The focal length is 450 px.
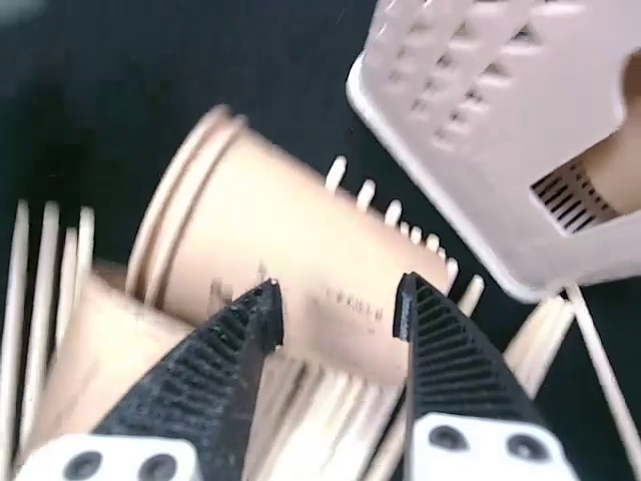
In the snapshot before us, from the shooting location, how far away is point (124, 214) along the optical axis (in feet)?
0.662

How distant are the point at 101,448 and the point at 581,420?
206mm

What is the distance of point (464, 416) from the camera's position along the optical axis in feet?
0.279

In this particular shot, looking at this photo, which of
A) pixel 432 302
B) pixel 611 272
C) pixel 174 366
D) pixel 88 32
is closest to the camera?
pixel 174 366

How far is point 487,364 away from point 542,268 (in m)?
0.120

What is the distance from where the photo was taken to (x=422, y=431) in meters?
0.079

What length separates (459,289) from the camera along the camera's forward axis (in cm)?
21.3

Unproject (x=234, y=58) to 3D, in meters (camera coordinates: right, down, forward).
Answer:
(-0.039, -0.085, 0.221)

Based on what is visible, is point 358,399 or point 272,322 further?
point 358,399

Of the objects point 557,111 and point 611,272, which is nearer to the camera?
point 557,111

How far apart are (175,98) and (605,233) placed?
18.7cm

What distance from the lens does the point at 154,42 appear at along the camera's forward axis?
218 millimetres

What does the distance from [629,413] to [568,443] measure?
3.3 cm

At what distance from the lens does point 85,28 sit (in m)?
0.216

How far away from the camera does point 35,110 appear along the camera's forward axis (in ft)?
0.677

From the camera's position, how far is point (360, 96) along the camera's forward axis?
225 mm

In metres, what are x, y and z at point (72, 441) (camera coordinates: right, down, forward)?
(-0.041, 0.035, 0.077)

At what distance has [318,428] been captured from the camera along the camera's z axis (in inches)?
7.60

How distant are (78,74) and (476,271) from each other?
20.7cm

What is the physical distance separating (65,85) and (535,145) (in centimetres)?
20.1

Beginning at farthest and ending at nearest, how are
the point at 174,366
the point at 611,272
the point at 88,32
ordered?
1. the point at 88,32
2. the point at 611,272
3. the point at 174,366

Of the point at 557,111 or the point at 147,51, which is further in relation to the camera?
the point at 147,51

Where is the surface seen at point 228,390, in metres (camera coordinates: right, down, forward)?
(-0.018, 0.032, 0.093)
